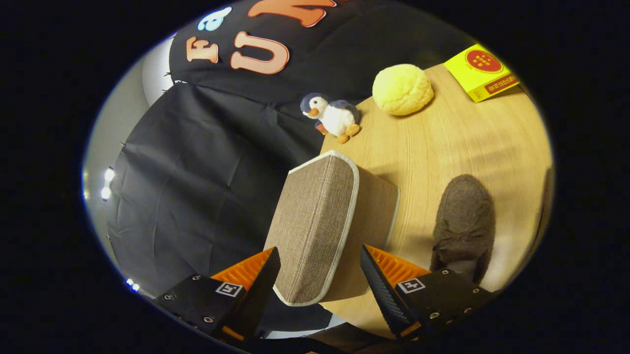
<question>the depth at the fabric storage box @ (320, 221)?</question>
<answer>19.6 cm</answer>
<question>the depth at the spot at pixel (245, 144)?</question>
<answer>87.3 cm</answer>
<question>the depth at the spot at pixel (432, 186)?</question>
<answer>23.7 cm</answer>
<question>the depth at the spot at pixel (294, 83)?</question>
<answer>66.4 cm</answer>
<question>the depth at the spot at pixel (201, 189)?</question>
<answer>70.6 cm</answer>
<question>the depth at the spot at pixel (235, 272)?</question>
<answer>8.5 cm</answer>
